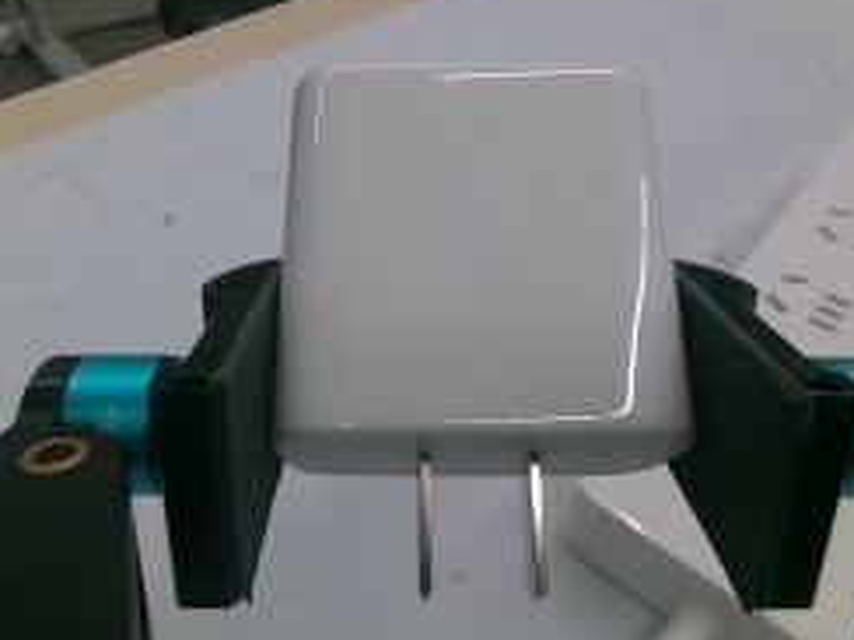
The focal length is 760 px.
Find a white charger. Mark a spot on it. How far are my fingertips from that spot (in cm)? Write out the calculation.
Where the fingertips would meet: at (467, 361), depth ≈ 11.4 cm
White charger: at (481, 358), depth ≈ 8.9 cm
Ahead = object depth − fingertip depth = 8.9 − 11.4 = -2.5 cm
Right of the fingertips ≈ 0.0 cm
Down from the fingertips ≈ -0.2 cm
Total distance = √(ahead² + right² + down²) = √((-2.5)² + 0.0² + (-0.2)²) = 2.5 cm
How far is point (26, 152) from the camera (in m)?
0.351
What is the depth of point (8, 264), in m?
0.299
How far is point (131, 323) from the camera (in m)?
0.276
